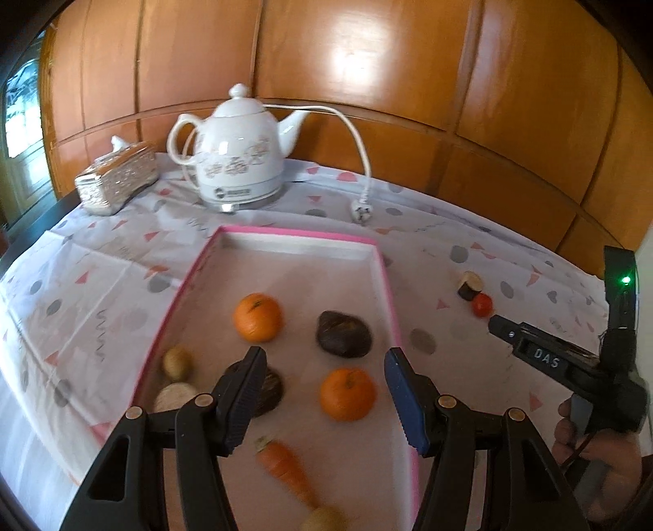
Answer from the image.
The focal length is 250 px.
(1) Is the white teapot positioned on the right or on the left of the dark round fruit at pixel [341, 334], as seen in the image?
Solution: left
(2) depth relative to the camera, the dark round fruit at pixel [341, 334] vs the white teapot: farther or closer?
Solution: closer
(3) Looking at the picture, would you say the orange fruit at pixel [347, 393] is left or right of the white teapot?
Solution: right
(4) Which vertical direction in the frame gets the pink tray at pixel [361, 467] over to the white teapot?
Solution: up
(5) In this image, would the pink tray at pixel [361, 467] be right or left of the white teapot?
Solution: right
